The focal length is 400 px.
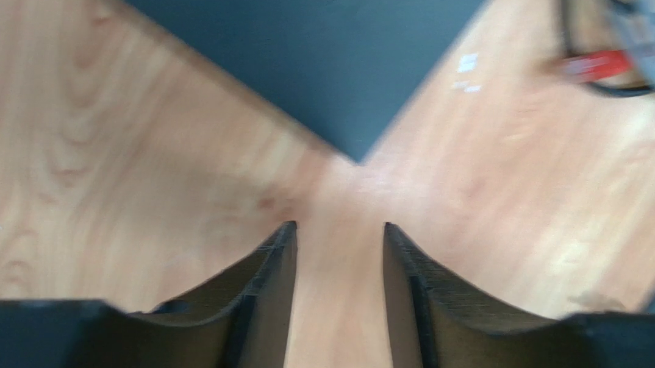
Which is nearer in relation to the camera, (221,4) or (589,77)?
(221,4)

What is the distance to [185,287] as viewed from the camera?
0.219 m

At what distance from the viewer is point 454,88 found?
0.202 m

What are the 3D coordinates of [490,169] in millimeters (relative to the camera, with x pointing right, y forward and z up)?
(93, 221, 8)

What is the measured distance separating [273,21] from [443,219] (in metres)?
0.141

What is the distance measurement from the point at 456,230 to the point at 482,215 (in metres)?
0.018

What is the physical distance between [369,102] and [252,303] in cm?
11.7

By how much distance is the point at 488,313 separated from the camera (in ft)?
0.231

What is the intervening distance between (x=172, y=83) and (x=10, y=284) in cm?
13.4

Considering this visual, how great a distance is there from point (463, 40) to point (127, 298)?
8.71 inches

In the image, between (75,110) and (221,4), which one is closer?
(221,4)

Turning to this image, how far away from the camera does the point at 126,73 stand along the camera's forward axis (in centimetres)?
17.9

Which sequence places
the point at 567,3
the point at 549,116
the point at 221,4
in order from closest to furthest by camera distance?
the point at 221,4 < the point at 567,3 < the point at 549,116

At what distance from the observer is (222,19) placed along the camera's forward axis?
6.08 inches

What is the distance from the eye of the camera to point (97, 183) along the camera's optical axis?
0.635ft

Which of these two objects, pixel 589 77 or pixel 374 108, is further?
pixel 589 77

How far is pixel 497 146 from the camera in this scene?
8.52 inches

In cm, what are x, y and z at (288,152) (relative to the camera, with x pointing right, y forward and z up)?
(-2.0, 20.1, 1.6)

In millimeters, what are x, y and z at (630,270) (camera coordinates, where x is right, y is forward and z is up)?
(209, 263, -60)

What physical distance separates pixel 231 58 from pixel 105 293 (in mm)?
145

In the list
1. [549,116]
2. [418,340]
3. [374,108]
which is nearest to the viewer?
[418,340]

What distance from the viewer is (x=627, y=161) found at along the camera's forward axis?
23.2 centimetres

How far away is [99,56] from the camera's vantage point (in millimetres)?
175
